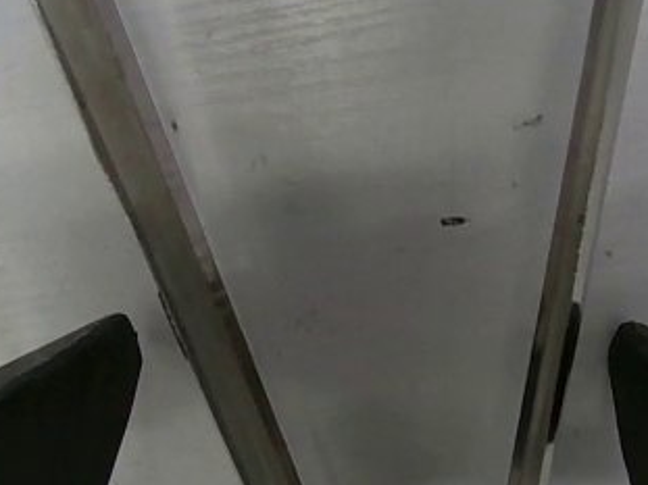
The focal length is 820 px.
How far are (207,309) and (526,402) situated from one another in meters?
0.062

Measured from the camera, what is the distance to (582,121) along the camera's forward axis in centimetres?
13.5

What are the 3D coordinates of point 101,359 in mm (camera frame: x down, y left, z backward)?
(19, 36, -138)

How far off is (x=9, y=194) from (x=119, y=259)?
0.023 metres

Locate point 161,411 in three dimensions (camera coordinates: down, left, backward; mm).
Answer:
(33, 31, -163)

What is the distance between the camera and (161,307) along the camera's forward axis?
156 millimetres

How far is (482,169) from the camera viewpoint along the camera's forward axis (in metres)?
0.140

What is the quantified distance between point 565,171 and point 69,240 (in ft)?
0.297

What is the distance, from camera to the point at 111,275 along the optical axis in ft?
0.512

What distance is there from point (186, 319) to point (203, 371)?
0.011 metres

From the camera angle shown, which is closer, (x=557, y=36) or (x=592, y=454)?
(x=557, y=36)

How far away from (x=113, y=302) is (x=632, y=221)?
96 mm

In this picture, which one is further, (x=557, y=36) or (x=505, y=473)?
(x=505, y=473)

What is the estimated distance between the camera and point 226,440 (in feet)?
0.534

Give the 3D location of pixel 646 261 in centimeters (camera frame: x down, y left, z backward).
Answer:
(0.3, -5.7, -14.0)

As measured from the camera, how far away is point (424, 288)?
148 mm

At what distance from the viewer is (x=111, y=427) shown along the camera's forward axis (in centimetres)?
14.2

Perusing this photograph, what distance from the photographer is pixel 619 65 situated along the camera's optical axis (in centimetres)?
13.1

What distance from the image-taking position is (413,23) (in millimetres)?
135

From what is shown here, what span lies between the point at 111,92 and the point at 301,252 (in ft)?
0.141
